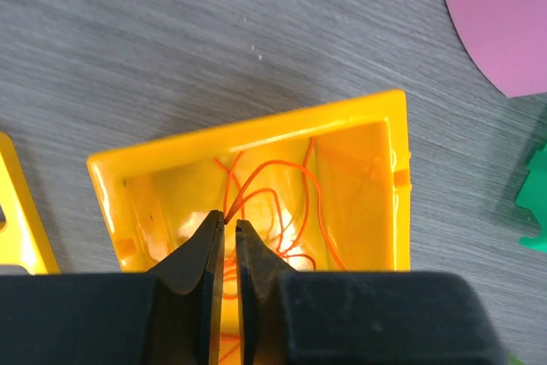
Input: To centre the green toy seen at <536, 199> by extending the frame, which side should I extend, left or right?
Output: right
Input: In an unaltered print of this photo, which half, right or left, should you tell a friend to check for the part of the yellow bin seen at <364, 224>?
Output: right
